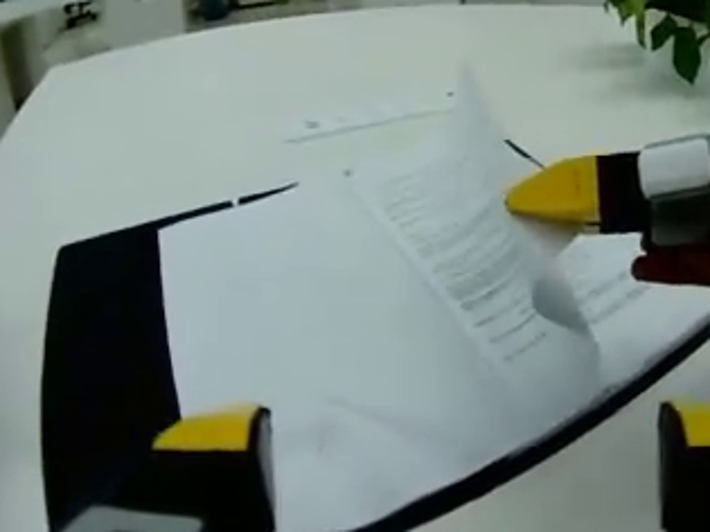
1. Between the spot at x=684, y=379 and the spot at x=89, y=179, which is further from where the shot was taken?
the spot at x=89, y=179
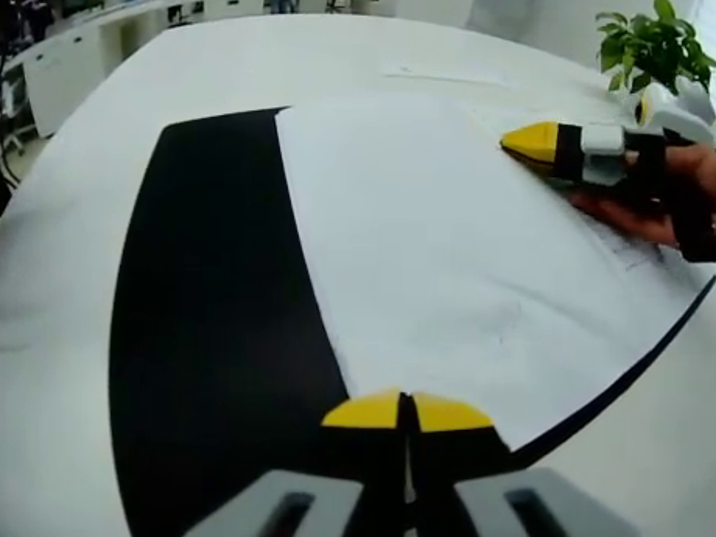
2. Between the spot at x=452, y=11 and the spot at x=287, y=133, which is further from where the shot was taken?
the spot at x=452, y=11
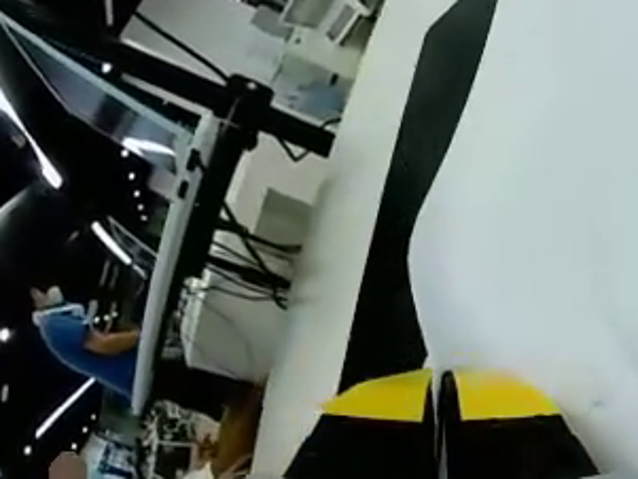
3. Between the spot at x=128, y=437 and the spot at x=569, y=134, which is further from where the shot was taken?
the spot at x=128, y=437
